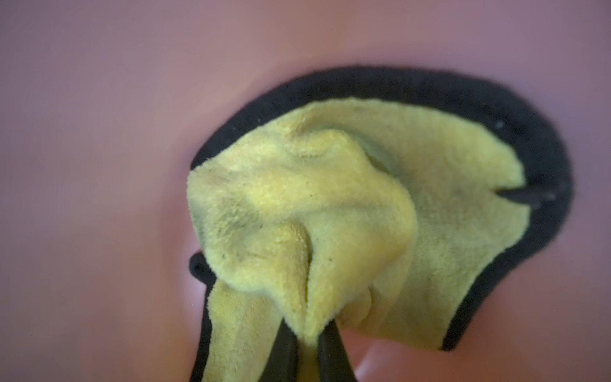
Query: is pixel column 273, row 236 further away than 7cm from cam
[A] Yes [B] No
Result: [A] Yes
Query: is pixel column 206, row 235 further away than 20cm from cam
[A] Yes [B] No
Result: [B] No
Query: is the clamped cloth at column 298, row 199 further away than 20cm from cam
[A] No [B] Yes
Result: [A] No
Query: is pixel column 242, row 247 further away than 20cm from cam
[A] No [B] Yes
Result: [A] No
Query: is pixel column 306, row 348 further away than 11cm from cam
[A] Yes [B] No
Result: [B] No
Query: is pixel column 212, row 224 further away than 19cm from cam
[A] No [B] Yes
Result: [A] No
